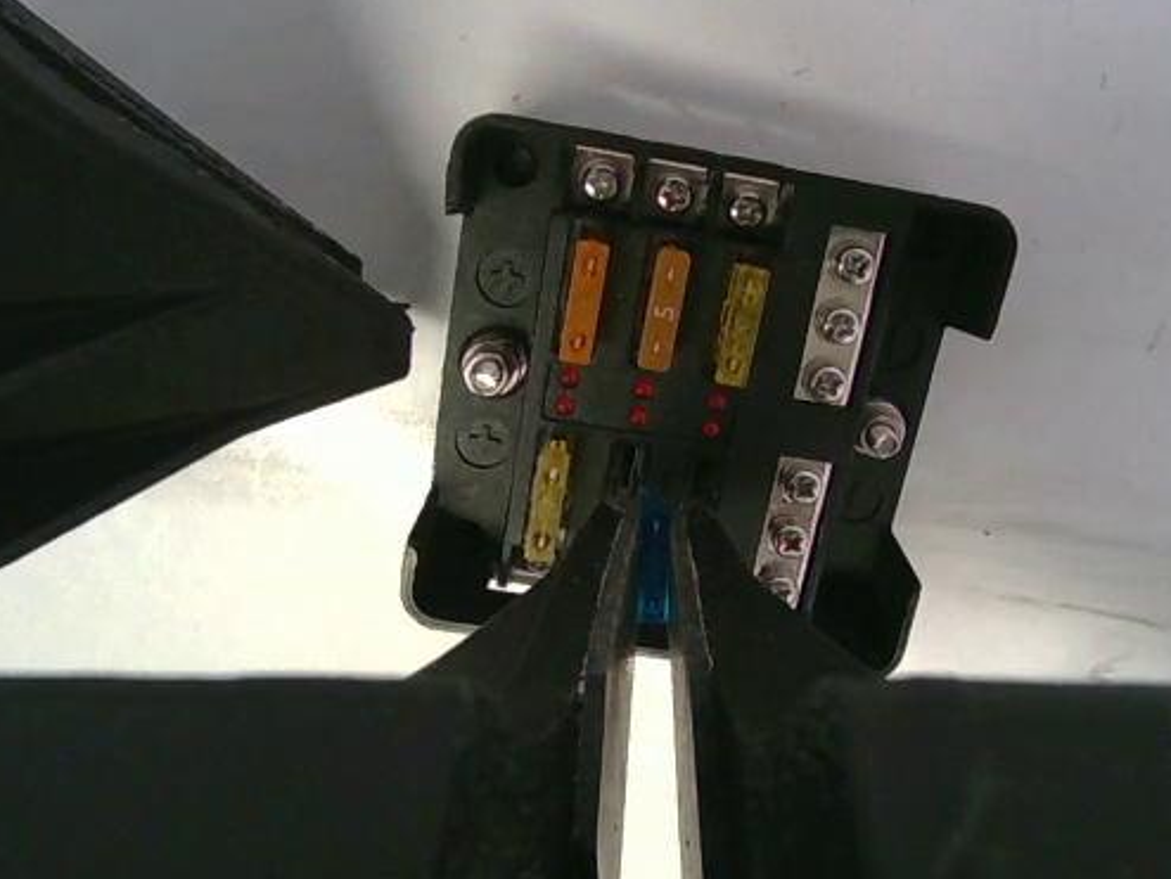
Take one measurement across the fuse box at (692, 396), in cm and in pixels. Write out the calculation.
Actual size ≈ 8.8 cm
Edge pixels: (442, 369), (920, 421)
Size in pixels = √((920 - 442)² + (421 - 369)²) = 481 px
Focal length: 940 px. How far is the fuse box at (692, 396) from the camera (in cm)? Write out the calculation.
Depth = focal length × actual size / size in pixels = 940 × 8.8 / 481 = 17.2 cm
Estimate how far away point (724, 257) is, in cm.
15.3
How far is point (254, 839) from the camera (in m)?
0.030
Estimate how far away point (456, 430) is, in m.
0.168
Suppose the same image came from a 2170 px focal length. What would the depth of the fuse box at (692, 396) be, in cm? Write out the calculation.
Depth = focal length × actual size / size in pixels = 2170 × 8.8 / 481 = 39.7 cm
